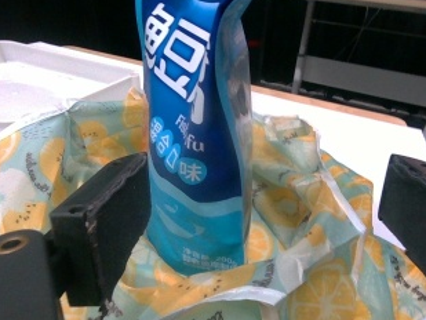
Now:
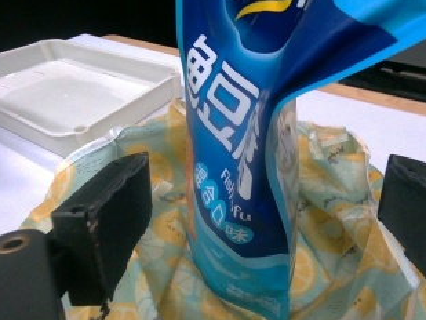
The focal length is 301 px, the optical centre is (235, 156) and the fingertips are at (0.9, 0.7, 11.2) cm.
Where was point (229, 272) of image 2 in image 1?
[184, 230]
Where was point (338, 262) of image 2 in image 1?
[293, 234]
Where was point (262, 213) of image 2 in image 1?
[215, 142]
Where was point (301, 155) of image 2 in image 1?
[256, 141]
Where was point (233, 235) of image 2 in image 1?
[187, 173]
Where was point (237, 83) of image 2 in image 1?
[193, 33]
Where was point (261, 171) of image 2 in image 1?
[212, 89]
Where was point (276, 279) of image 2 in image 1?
[231, 231]
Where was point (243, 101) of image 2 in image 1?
[197, 49]
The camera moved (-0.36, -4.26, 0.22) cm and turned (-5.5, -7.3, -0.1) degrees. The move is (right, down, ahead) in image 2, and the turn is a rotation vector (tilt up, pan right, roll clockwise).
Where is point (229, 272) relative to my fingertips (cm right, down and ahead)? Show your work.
Same point in image 1: (184, 230)
Lens distortion: small
Corrected for the turn = (184, 230) rotated by (5.5, 7.3, 0.1) degrees = (223, 199)
Disparity in y = 199 - 272 = -73 px
Pixels from centre = 199 - 156 = 43 px
Depth = (focal length × move down - pixels from centre × move ahead) / disparity = (301 × (-4.26) - 43 × 0.22) / (-73) = (-1282.26 - 9.46) / (-73) = -1291.72 / (-73) = 17.7 cm
Right of the camera = (x - centre x) × depth / focal length = (229 - 235) × 17.7 / 301 = -0.4 cm
Down from the camera = (y - centre y) × depth / focal length = (272 - 156) × 17.7 / 301 = 6.8 cm
From the fingertips = (right, down, depth) - fingertips = (-0.4, 6.8, 17.7) - (0.9, 0.7, 11.2) = (-1.3, 6.1, 6.5) cm
Between the fingers? no
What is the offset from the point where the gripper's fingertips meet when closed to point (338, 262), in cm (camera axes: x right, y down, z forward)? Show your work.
Same point in image 1: (293, 234)
Lens distortion: small
Corrected for the turn = (293, 234) rotated by (5.5, 7.3, 0.1) degrees = (332, 206)
Disparity in y = 206 - 262 = -56 px
Pixels from centre = 206 - 156 = 50 px
Depth = (focal length × move down - pixels from centre × move ahead) / disparity = (301 × (-4.26) - 50 × 0.22) / (-56) = (-1282.26 - 11) / (-56) = -1293.26 / (-56) = 23.1 cm
Right of the camera = (x - centre x) × depth / focal length = (338 - 235) × 23.1 / 301 = 7.9 cm
Down from the camera = (y - centre y) × depth / focal length = (262 - 156) × 23.1 / 301 = 8.1 cm
From the fingertips = (right, down, depth) - fingertips = (7.9, 8.1, 23.1) - (0.9, 0.7, 11.2) = (7.0, 7.4, 11.9) cm
Between the fingers? no
